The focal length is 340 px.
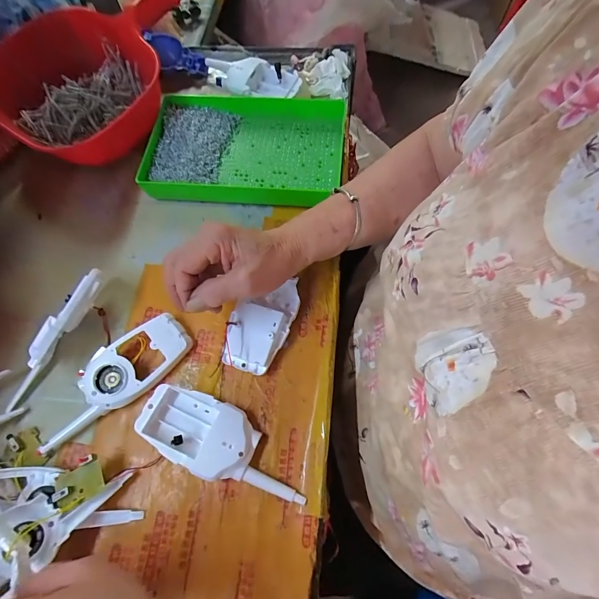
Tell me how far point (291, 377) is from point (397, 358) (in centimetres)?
10.7

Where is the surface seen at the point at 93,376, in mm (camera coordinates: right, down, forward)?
(-202, 76, 331)

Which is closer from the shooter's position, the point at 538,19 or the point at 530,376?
the point at 530,376

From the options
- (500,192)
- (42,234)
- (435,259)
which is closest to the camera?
(500,192)

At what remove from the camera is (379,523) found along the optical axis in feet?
1.12

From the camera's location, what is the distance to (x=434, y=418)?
0.713ft

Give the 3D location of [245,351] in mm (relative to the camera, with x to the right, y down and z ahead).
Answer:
(-54, 52, 335)

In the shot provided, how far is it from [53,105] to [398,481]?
0.58m

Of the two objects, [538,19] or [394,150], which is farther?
[394,150]

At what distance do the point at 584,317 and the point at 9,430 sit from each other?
47.8 cm

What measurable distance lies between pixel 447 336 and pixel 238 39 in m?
0.90

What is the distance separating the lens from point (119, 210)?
42.7 centimetres

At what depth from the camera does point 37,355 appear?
12.69 inches

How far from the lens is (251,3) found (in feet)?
2.32

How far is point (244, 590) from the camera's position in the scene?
0.28 metres

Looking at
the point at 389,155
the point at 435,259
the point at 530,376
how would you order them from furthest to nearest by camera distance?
the point at 389,155 > the point at 435,259 > the point at 530,376

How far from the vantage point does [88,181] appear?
0.43 m

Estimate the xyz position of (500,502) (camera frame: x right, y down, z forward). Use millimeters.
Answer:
(104, 105, 175)

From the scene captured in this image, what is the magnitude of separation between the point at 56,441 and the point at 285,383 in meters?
0.22

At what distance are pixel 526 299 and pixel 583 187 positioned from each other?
0.201 ft

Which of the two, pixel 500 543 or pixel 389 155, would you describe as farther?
pixel 389 155

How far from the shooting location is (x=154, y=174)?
413 millimetres

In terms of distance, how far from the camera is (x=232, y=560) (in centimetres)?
28.9
